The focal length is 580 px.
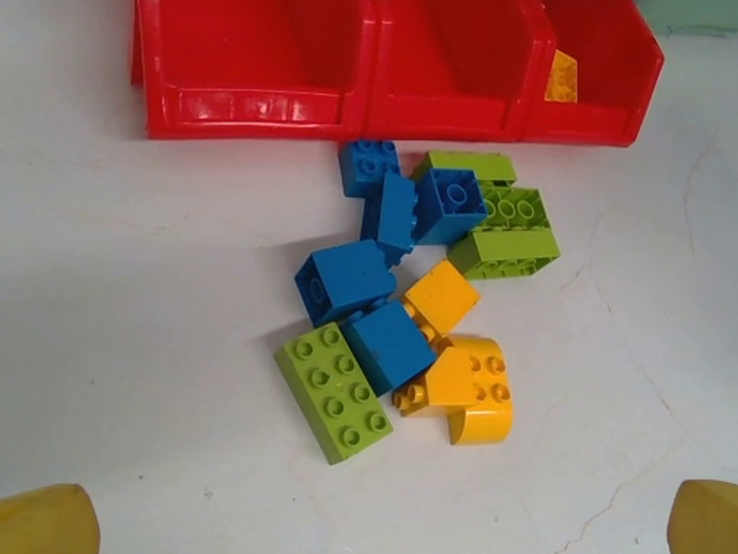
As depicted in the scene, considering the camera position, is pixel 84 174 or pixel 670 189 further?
pixel 670 189

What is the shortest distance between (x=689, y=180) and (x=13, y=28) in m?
0.523

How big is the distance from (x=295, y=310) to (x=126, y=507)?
124 mm

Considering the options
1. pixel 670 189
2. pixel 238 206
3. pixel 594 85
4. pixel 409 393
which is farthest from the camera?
pixel 670 189

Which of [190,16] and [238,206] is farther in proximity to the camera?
[190,16]

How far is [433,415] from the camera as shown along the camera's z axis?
0.313 meters

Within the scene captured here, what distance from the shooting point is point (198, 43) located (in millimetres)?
354

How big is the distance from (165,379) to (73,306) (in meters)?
0.054

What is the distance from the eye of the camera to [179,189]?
1.024ft

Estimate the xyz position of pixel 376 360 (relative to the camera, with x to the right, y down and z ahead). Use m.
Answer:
(0.004, 0.041, 0.282)

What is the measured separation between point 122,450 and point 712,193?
0.526 m

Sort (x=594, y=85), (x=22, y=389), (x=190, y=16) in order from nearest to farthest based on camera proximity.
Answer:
(x=22, y=389)
(x=190, y=16)
(x=594, y=85)

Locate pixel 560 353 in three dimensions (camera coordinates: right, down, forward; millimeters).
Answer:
(125, 50, 372)

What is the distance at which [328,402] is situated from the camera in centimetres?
27.2

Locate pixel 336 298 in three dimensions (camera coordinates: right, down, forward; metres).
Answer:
(-0.016, 0.011, 0.287)

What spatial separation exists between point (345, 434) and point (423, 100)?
0.207 metres

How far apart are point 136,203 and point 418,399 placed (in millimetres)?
177

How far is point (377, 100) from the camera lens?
0.334 m

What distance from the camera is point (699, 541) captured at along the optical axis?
0.084 m

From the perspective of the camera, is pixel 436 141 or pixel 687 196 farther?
pixel 687 196

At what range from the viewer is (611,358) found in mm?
389

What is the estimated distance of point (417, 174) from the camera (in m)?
0.369

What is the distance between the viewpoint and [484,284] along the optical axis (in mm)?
371
